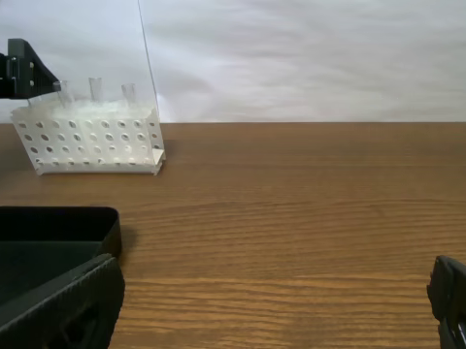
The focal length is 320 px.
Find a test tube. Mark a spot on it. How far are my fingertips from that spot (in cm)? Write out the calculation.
Where the fingertips would meet: at (278, 271), depth: about 9.8 cm
Test tube: at (66, 97), depth: about 45.4 cm
Ahead = object depth - fingertip depth = 45.4 - 9.8 = 35.6 cm
Right of the fingertips: about -30.5 cm
Down from the fingertips: about -14.6 cm
Distance = sqrt(ahead^2 + right^2 + down^2) = sqrt(35.6^2 + (-30.5)^2 + (-14.6)^2) = 49.1 cm
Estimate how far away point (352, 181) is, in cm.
45.3
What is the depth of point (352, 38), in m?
0.548
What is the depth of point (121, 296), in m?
0.095
